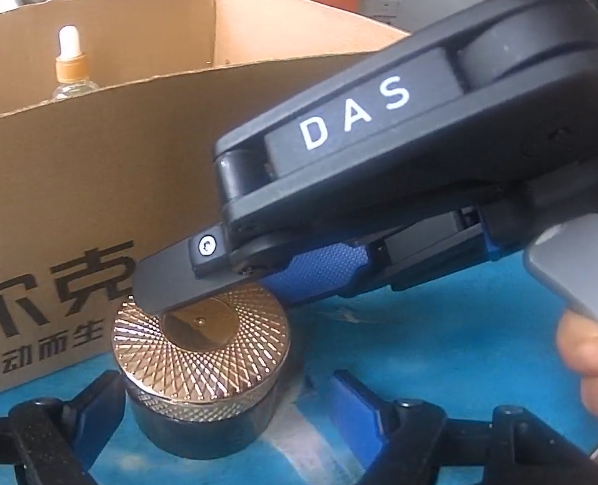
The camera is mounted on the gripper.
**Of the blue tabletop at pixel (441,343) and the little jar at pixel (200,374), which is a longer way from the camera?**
The blue tabletop

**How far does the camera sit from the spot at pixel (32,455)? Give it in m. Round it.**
0.07 m

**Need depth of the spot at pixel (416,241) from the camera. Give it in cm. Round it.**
16 cm

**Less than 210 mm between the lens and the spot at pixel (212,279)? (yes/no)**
Yes

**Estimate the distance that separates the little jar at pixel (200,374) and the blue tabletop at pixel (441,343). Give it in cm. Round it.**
13 cm

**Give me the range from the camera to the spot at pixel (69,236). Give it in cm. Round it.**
14 cm

